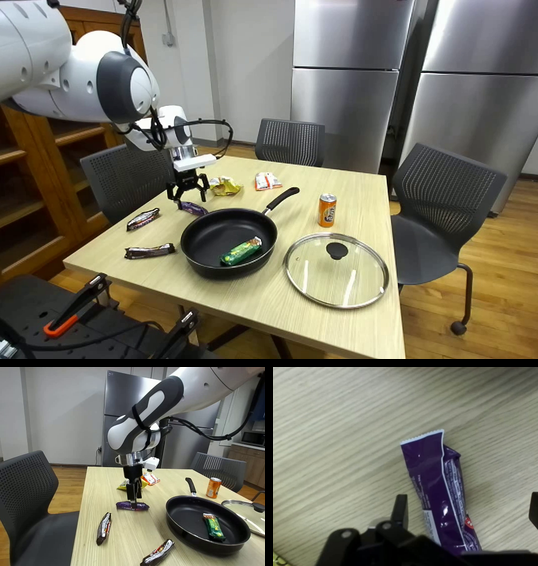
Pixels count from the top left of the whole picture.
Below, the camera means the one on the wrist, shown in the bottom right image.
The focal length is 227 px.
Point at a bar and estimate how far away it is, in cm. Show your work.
Location: (435, 491)
Edges: (420, 501), (463, 488)
Size in pixels = √((463 - 420)² + (501 - 488)²) = 45 px
Physical size ≈ 3.4 cm
Distance from the camera = focal length · physical size / size in pixels = 227 · 3.4 / 45 = 17.2 cm
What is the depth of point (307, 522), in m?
0.190
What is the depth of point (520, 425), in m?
0.195
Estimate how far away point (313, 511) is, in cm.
19.0
